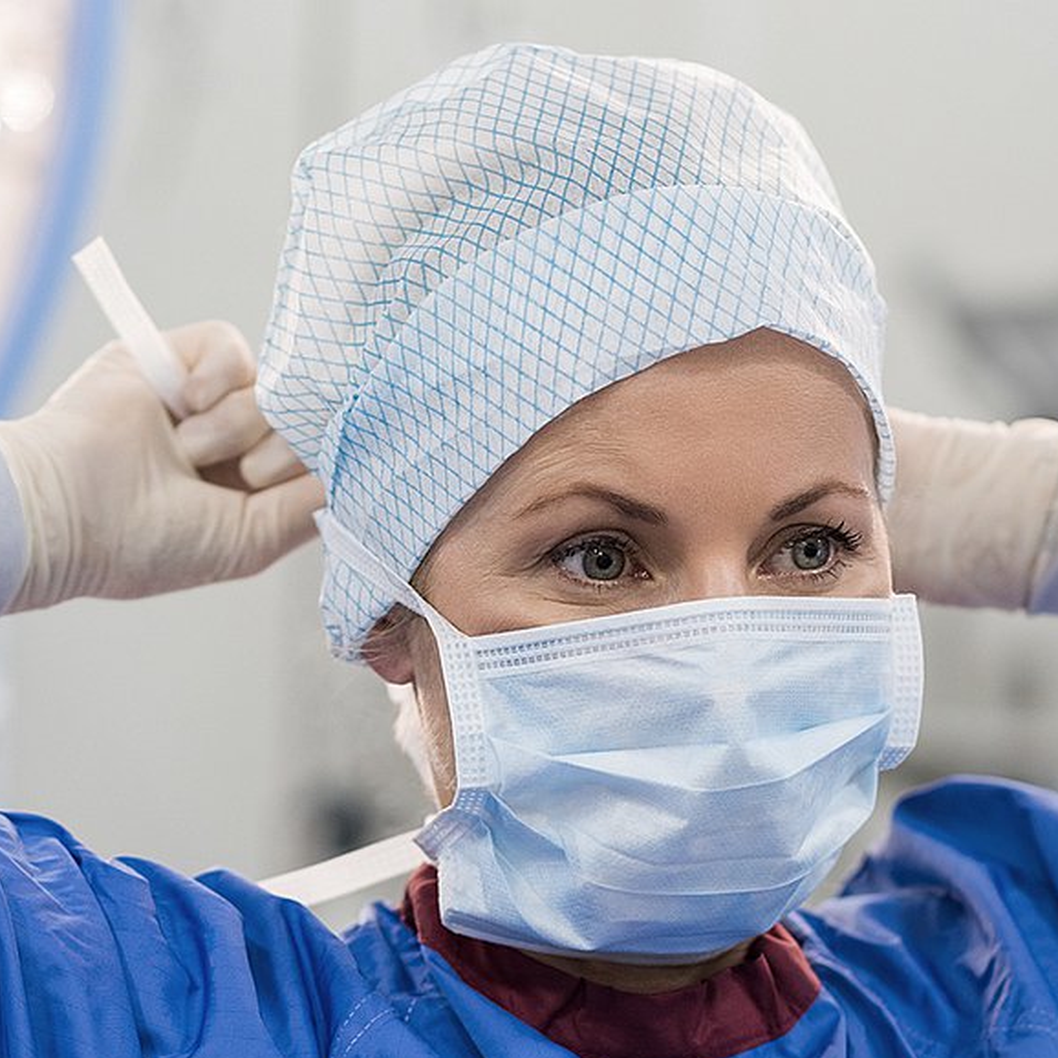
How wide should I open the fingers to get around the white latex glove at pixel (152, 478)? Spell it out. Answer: Ten centimetres
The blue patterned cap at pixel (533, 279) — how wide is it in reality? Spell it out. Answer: Twenty centimetres
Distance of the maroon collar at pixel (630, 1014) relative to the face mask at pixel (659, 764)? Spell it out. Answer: Eleven centimetres
